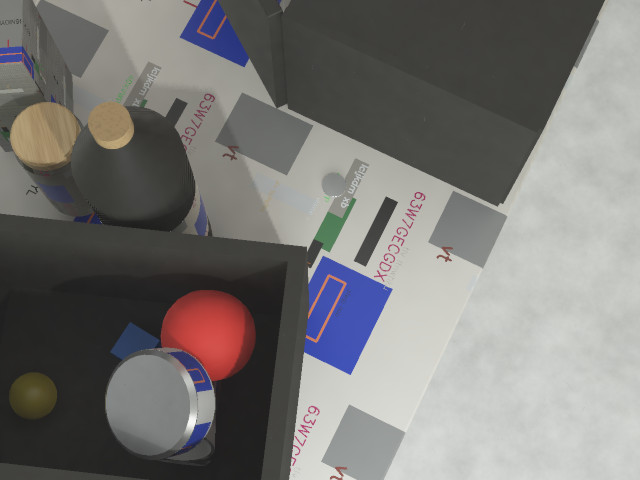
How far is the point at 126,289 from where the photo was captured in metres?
1.017

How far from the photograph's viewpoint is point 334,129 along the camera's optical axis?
1.107 meters

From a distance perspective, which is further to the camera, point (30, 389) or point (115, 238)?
point (30, 389)

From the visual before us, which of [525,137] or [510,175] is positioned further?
[510,175]

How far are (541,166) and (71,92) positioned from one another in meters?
0.872

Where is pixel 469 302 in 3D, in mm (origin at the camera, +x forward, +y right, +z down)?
(1686, 228, 95)

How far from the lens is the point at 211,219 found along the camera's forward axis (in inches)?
42.69

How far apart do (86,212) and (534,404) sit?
0.837 meters

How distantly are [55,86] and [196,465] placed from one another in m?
0.375

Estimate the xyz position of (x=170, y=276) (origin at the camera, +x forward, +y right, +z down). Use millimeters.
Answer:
(943, -128, 31)

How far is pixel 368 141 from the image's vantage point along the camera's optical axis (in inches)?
42.99

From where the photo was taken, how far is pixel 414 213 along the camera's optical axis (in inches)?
42.77

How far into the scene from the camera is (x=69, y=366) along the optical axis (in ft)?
3.422

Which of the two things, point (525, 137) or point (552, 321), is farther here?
point (552, 321)

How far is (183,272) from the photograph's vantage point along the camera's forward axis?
0.923 meters

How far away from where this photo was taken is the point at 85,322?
41.50 inches

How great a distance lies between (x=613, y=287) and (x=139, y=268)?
38.36 inches
